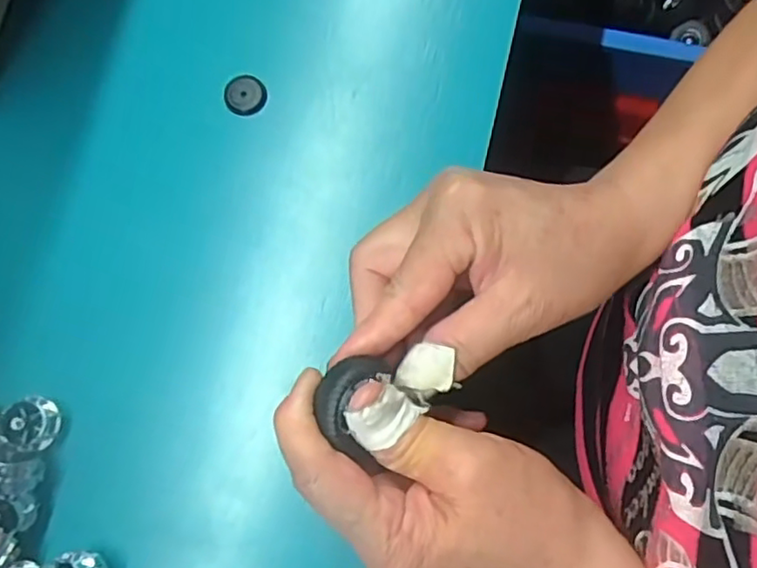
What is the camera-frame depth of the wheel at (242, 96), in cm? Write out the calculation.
Edges: (223, 96), (267, 96)
Real size across the line of sight ≈ 2.3 cm
Size in the image = 267 - 223 = 44 px
Focal length ≈ 640 px
Distance from the camera = focal length * real size / size in the image = 640 * 2.3 / 44 = 33.5 cm
